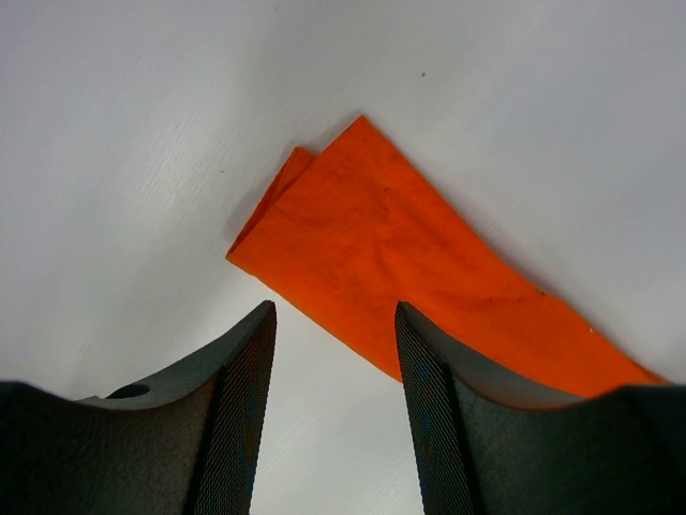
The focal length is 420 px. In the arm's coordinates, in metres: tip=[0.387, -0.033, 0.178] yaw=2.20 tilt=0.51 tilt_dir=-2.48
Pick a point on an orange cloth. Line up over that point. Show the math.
Orange cloth: at (348, 233)
Spot straight below the gripper: (341, 207)
Offset right in the picture ≈ 0.005 m
Offset up in the picture ≈ -0.020 m
Picture right, in the arm's axes = (cos(yaw), sin(yaw)) = (cos(2.20), sin(2.20)) = (-0.589, 0.808)
Picture up, in the arm's axes = (-sin(yaw), cos(yaw)) = (-0.808, -0.589)
Move = offset right × picture right + offset up × picture up = 0.005 × (-0.589, 0.808) + (-0.020) × (-0.808, -0.589) = (0.013, 0.016) m
Goal = tip + move = (0.387, -0.033) + (0.013, 0.016) = (0.400, -0.017) m
Length of the move = √(0.013² + 0.016²) = 0.021 m
Lined up already (within 0.02 m)? 0.021 ≥ 0.02, so no
